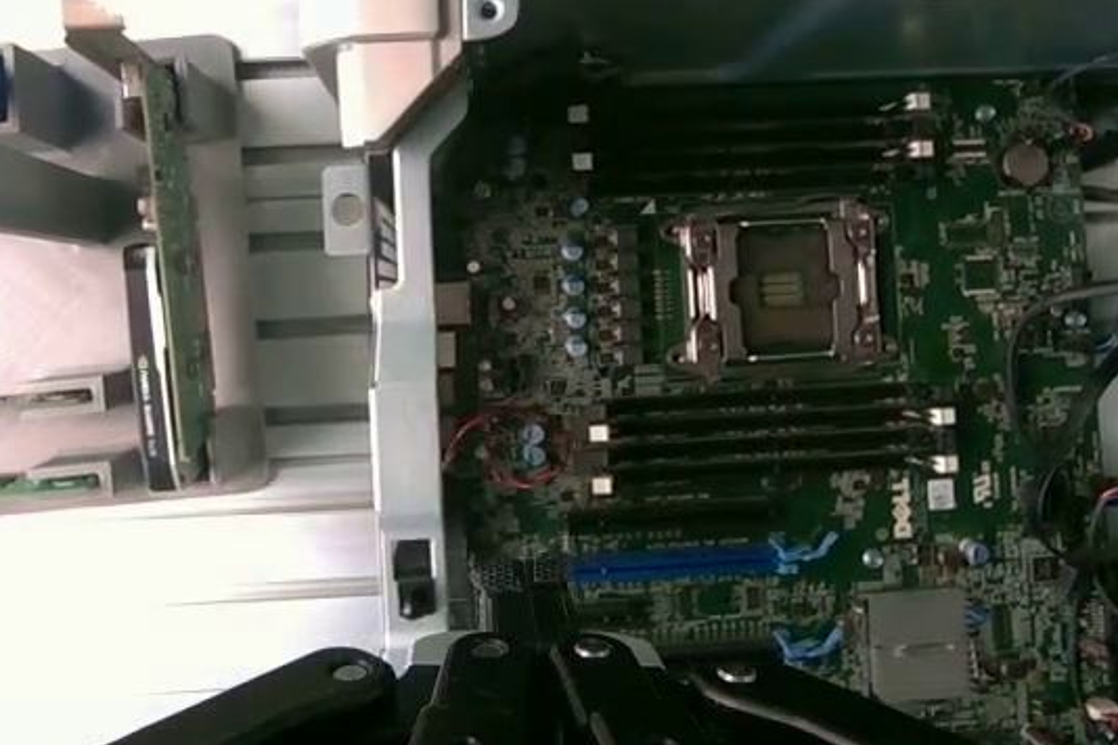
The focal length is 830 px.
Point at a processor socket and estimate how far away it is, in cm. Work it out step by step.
Position in the image: (779, 275)
Opposite edges: (686, 295), (876, 284)
Size in pixels = √((876 − 686)² + (295 − 284)²) = 190 px
Physical size ≈ 8.5 cm
Distance = focal length × physical size ÷ size in pixels = 830 × 8.5 ÷ 190 = 37.1 cm
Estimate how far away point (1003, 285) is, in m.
0.37
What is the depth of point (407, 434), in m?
0.21
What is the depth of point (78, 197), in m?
0.34
